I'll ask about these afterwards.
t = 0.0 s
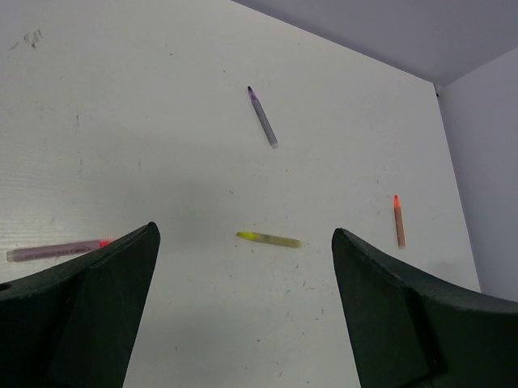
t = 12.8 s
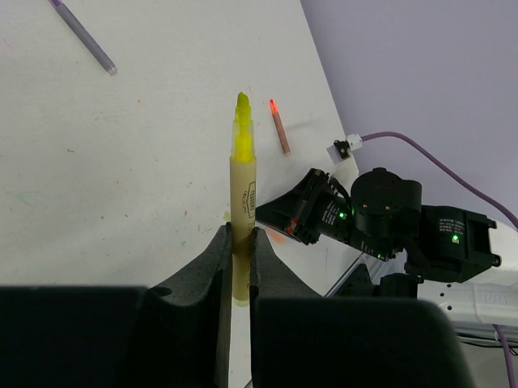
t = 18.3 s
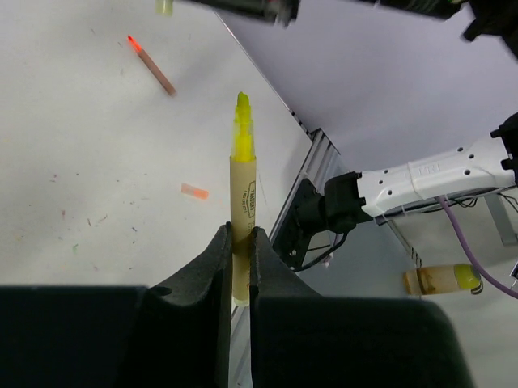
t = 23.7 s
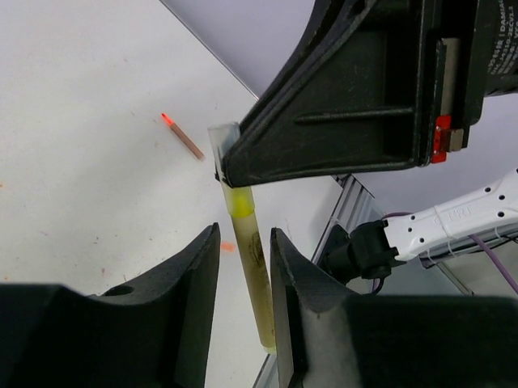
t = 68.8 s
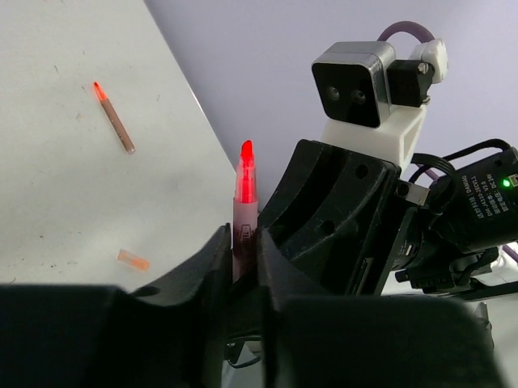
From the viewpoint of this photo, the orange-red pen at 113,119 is 0.441 metres away.
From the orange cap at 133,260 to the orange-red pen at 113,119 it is 0.197 metres.
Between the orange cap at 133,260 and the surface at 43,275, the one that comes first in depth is the surface at 43,275.
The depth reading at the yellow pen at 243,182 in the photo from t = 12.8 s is 0.130 metres.
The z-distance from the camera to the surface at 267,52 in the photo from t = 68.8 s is 0.644 metres.
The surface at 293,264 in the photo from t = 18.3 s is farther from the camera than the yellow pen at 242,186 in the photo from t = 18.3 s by 0.426 metres.
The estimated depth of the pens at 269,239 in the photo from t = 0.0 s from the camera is 0.457 metres.
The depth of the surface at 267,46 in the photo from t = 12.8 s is 0.606 metres.
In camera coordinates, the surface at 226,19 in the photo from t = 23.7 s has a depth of 0.719 metres.
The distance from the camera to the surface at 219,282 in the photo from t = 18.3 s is 0.092 metres.
